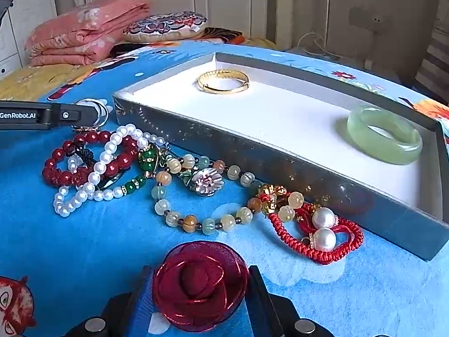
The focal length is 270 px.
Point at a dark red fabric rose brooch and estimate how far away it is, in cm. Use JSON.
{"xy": [199, 292], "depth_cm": 10.6}
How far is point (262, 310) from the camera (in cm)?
8.5
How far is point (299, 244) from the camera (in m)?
0.137
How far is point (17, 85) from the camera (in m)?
1.067
